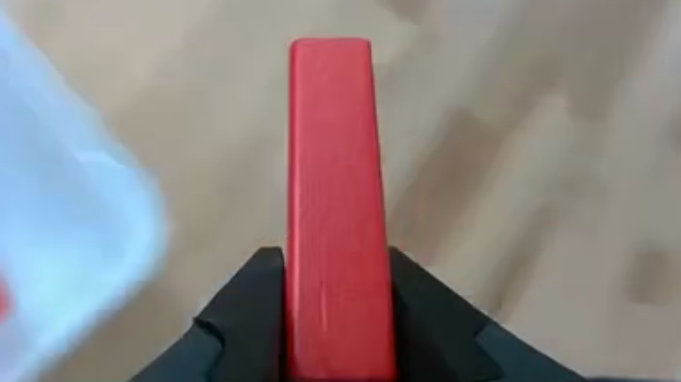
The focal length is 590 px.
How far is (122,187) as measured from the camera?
0.261 meters

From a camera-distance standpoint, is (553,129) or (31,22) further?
(553,129)

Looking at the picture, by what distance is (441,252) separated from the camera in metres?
0.321

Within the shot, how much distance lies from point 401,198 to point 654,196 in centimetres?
17.7

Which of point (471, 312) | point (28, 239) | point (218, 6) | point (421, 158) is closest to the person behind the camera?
point (471, 312)

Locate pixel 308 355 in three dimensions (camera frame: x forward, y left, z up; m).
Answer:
(0.077, 0.004, -0.022)

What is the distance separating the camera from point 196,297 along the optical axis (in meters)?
0.267

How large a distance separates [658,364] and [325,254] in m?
0.346

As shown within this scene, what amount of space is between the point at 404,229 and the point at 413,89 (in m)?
0.079

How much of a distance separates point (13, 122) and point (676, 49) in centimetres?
41.7

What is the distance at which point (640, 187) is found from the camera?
1.261ft

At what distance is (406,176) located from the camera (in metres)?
0.321

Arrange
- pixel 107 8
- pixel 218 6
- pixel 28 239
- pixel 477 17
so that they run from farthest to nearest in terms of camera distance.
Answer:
pixel 477 17
pixel 218 6
pixel 107 8
pixel 28 239

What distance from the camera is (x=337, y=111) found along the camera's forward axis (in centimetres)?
9.8

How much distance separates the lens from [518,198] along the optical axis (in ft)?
1.139

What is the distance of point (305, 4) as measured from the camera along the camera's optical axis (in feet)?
1.041

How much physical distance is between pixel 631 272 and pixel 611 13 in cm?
17.0

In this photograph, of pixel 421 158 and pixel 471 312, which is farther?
pixel 421 158

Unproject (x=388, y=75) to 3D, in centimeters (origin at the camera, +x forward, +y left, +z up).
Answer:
(32.9, -2.6, 6.4)

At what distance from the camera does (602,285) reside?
1.174 ft

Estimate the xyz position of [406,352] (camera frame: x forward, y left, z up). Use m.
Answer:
(0.078, -0.008, -0.021)

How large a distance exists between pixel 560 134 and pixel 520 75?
0.142 feet

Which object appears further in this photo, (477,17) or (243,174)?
(477,17)
